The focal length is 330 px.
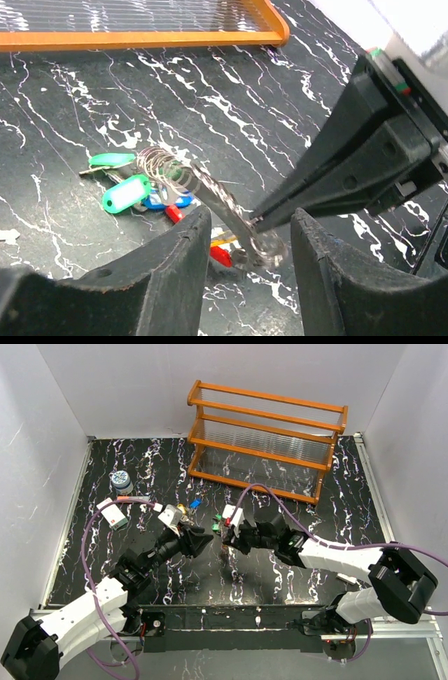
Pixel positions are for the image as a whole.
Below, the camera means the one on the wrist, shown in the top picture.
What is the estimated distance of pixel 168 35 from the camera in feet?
1.390

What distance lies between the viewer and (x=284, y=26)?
51.0 centimetres

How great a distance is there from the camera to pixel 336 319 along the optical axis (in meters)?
0.066

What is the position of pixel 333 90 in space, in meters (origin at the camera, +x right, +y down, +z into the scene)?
(0.181, -0.127, 0.524)

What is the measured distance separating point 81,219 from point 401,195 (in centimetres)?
25.1

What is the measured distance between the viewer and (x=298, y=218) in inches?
4.86

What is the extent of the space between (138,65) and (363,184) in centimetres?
33.3

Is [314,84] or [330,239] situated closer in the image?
[330,239]

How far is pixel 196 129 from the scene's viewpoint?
1.265 ft

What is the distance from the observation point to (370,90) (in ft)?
0.495

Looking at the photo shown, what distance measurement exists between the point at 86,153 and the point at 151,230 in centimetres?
10.0

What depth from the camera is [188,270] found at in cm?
10.0

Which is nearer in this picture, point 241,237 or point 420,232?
point 241,237

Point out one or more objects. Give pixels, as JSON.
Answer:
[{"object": "keyring", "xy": [223, 197]}]

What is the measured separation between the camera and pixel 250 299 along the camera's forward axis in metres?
0.292

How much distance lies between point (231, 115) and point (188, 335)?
33.6cm

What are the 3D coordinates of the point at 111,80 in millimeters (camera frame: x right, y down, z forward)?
(-126, -99, 385)

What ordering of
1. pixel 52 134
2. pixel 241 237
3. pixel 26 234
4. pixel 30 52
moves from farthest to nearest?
pixel 30 52 → pixel 52 134 → pixel 26 234 → pixel 241 237
